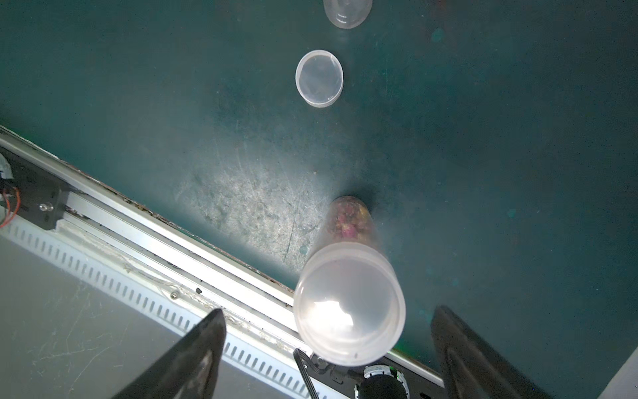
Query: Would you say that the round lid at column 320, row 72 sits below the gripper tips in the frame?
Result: No.
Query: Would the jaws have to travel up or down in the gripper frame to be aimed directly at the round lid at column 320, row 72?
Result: Up.
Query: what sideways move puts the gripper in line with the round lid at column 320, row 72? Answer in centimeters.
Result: 1.1 cm to the left.
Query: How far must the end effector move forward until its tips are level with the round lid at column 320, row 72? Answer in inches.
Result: Approx. 9.1 in.
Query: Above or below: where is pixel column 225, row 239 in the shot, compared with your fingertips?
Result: Above.
